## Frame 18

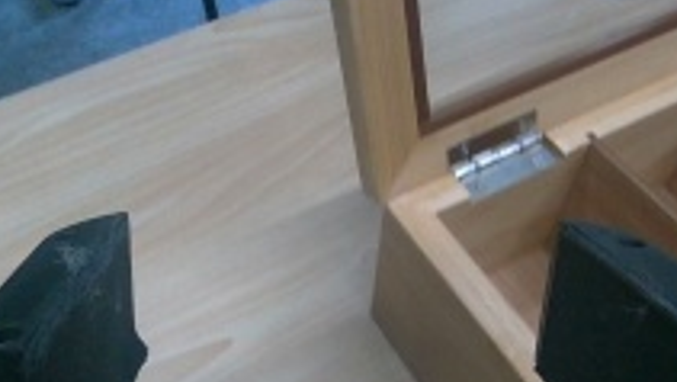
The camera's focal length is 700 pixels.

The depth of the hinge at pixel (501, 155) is 25 centimetres.
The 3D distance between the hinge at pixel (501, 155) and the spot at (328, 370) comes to 11 centimetres.
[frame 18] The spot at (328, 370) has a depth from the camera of 27 centimetres.
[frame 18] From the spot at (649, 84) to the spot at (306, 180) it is 15 centimetres.
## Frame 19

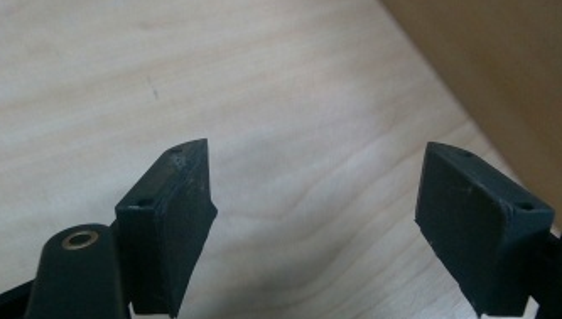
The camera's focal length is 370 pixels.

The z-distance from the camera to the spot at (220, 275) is 12 centimetres.
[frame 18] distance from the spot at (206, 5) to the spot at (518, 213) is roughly 102 centimetres
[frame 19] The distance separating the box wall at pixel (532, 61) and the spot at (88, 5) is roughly 19 centimetres.
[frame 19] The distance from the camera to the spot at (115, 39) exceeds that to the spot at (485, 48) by 3 centimetres.
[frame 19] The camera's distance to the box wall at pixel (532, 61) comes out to 12 centimetres.
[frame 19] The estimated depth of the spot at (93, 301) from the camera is 5 centimetres.
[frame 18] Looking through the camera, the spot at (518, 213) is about 27 centimetres away.
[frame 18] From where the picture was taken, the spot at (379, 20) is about 21 centimetres away.
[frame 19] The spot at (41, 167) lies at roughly 14 centimetres from the camera.
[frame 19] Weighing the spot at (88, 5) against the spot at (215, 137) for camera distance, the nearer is the spot at (215, 137).
